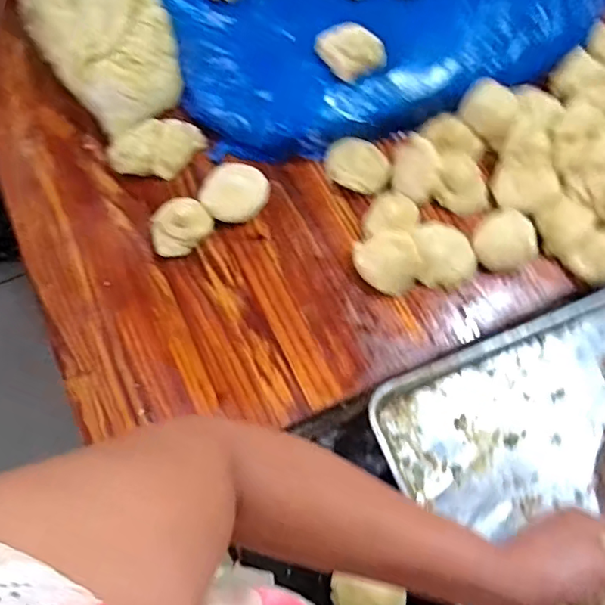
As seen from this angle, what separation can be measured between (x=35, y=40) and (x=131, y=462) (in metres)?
0.790

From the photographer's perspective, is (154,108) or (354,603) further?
(154,108)

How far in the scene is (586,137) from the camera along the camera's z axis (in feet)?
2.408

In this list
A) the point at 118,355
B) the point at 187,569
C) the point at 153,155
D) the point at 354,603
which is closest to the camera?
the point at 187,569

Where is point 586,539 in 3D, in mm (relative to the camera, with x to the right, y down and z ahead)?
(192, 160, 365)

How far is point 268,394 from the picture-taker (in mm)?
639

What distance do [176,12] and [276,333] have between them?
48.7cm

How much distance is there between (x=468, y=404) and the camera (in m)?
0.658

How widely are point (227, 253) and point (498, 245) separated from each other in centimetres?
34.6

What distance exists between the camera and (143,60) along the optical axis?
0.758 m

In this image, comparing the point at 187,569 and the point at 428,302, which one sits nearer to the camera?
the point at 187,569

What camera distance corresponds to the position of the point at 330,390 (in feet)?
2.110

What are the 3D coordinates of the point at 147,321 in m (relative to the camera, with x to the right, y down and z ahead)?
(-0.197, 0.025, 0.676)

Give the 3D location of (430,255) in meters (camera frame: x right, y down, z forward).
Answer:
(0.160, -0.059, 0.677)

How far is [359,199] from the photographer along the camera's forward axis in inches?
29.30

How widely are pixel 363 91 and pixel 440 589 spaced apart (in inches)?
23.80

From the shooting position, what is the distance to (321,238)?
0.720 metres

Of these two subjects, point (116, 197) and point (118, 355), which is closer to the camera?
point (118, 355)

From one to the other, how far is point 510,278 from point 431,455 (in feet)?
0.835

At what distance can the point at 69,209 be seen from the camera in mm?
735

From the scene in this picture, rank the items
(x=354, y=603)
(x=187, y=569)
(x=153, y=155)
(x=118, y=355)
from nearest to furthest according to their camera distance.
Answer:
(x=187, y=569) < (x=354, y=603) < (x=118, y=355) < (x=153, y=155)

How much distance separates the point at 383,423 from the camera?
637 mm

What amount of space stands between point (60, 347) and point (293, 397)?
0.290 metres
